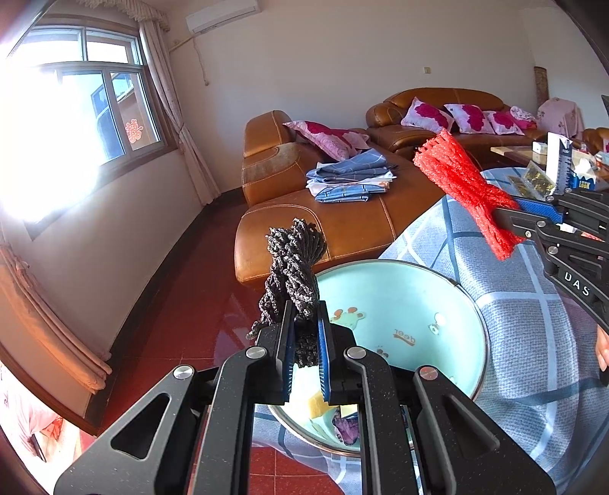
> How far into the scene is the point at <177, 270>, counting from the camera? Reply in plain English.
Around 1636mm.
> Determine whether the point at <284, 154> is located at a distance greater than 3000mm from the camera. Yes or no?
no
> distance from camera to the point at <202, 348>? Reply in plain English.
Around 980mm.
